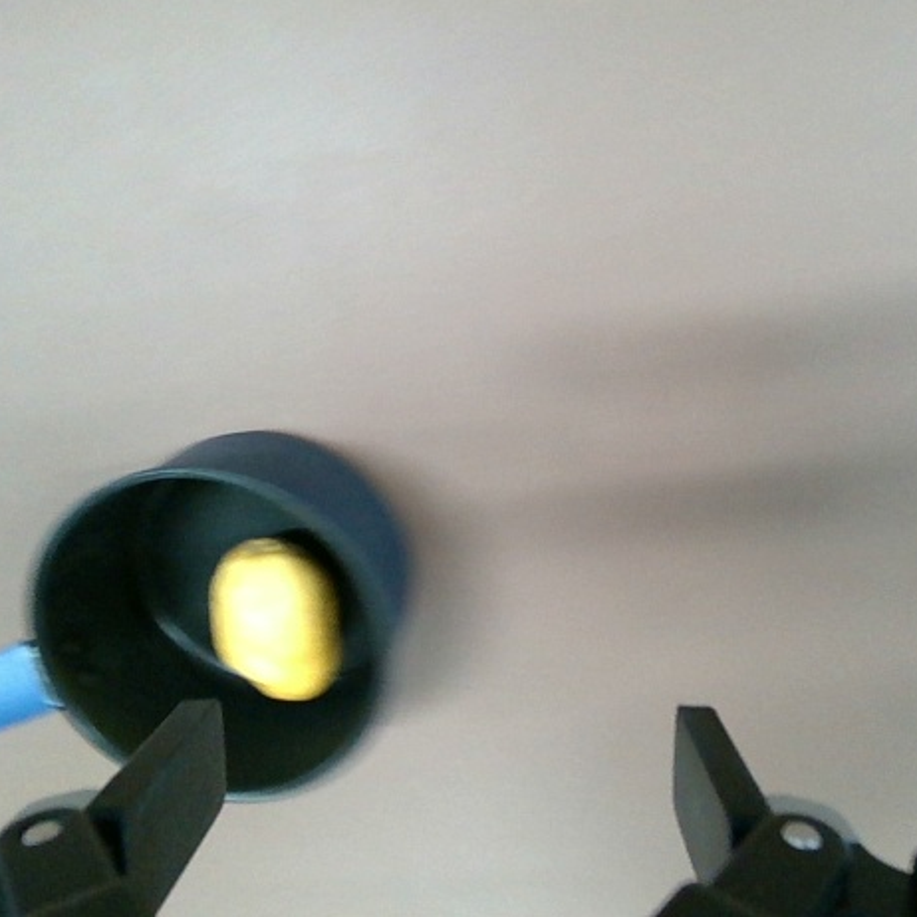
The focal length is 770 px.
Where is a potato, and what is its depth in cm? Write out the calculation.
Pixel: (276, 618)
Edges: (275, 538), (275, 699)
Size in pixels = 699 - 538 = 161 px
Physical size: about 8.4 cm
Depth = focal length * physical size / size in pixels = 770 * 8.4 / 161 = 40.2 cm
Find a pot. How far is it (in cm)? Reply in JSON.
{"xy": [106, 622], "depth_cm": 39.5}
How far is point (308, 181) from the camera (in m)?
0.372
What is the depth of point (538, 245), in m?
0.372
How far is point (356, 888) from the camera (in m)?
0.489
